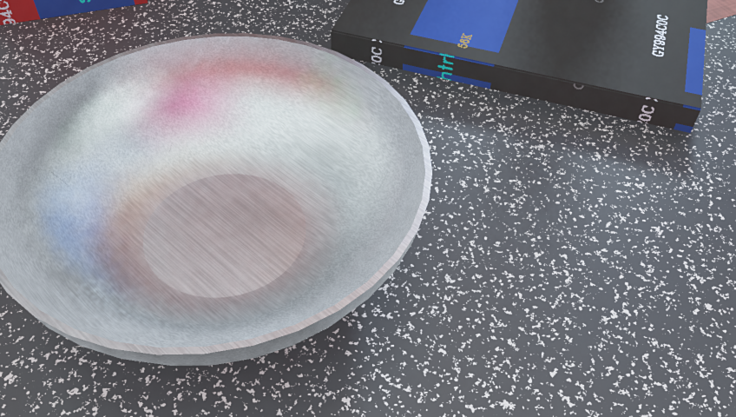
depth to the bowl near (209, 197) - 37.8 centimetres.
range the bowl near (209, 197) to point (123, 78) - 7.7 centimetres.
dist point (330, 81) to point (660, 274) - 19.2 centimetres.
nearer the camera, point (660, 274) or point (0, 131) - Point (660, 274).
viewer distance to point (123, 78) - 38.4 centimetres.
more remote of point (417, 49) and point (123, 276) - Point (417, 49).
